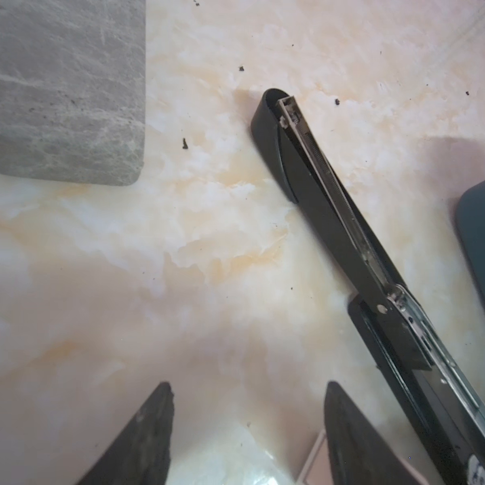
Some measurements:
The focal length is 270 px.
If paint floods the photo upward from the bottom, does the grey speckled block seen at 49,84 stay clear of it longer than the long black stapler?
yes

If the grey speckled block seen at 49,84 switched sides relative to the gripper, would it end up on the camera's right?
yes

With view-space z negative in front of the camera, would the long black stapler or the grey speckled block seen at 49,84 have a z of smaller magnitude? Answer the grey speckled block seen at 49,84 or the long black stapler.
the grey speckled block

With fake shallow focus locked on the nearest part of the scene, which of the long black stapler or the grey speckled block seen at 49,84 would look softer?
the long black stapler

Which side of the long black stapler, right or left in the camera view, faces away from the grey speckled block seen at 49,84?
right

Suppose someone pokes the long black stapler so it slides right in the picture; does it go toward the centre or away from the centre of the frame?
away from the centre

